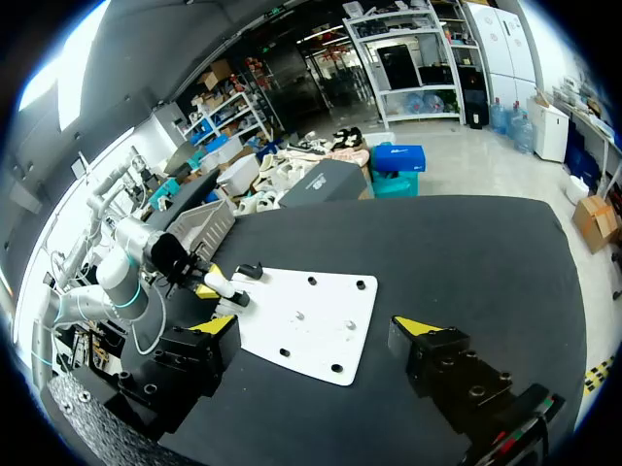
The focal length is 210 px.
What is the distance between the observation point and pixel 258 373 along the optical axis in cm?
25.9

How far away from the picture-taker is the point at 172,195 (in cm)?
171.6

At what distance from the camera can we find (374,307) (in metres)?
0.264

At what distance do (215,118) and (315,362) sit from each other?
4587 mm

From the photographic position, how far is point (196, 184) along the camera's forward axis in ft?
4.612

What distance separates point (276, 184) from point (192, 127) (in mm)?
4222

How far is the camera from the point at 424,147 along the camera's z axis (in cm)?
185.8

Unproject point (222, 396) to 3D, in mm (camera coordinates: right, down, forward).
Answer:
(-155, 255, 245)

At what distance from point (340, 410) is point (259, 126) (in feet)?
12.879

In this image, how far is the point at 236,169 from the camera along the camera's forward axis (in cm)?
167.8

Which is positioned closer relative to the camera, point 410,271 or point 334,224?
point 410,271

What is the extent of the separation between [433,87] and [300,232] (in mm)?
2811

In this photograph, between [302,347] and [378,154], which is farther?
[378,154]

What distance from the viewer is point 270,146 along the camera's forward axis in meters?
3.179

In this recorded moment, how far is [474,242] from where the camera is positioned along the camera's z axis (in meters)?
0.252

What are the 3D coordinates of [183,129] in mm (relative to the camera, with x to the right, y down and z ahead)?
(-3199, -2776, 3634)

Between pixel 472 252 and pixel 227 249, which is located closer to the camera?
pixel 472 252

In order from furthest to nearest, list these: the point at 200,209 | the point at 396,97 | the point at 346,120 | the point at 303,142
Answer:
the point at 346,120
the point at 396,97
the point at 303,142
the point at 200,209

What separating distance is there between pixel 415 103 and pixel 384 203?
2.855 meters

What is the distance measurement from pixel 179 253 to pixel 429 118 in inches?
133.63

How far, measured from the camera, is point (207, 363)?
0.214 ft

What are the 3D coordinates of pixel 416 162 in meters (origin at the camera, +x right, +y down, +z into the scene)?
(0.618, -0.498, 1.075)

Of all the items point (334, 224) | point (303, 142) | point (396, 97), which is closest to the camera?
point (334, 224)
